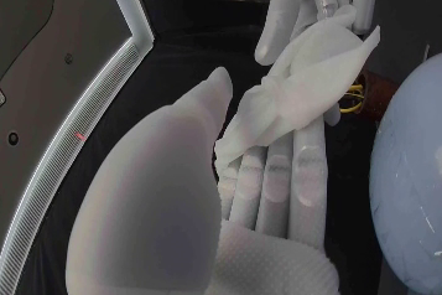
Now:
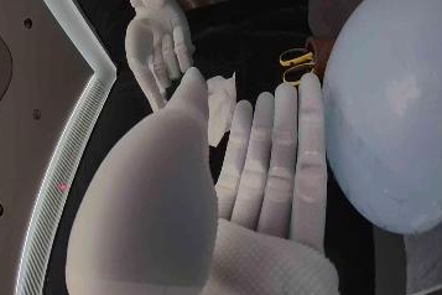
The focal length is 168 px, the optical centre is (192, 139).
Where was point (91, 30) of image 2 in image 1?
out of view
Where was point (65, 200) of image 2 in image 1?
[79, 148]
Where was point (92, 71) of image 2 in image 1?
[130, 33]
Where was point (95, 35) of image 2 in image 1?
[140, 0]
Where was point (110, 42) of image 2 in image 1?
[152, 11]
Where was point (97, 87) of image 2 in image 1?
[131, 50]
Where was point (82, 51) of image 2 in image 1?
[124, 11]
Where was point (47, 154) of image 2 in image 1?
[71, 101]
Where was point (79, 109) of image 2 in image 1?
[111, 67]
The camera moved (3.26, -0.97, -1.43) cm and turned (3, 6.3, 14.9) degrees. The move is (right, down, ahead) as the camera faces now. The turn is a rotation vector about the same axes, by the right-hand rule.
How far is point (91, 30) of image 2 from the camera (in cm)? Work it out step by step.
In image 1: out of view, so can't triangulate
Estimated depth ≈ 121.2 cm
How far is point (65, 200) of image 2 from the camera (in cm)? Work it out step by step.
In image 1: (79, 148)
Lens distortion: too large to triangulate
Estimated depth ≈ 104.2 cm
